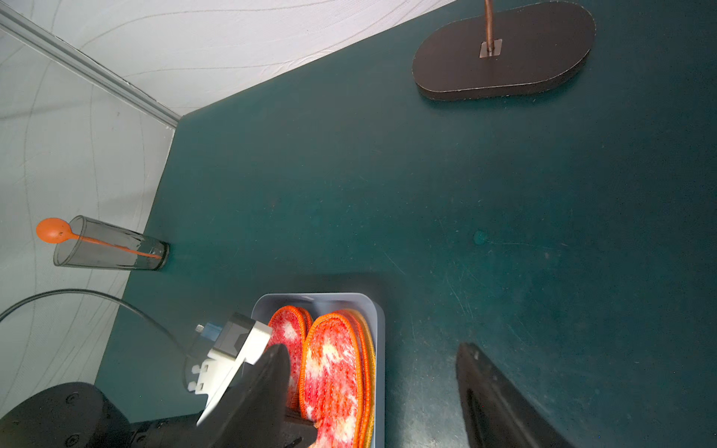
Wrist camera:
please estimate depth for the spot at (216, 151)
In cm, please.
58.3
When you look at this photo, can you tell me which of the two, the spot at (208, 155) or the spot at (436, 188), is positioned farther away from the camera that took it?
spot at (208, 155)
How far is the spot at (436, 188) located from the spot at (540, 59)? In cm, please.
19.4
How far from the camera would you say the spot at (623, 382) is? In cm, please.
21.0
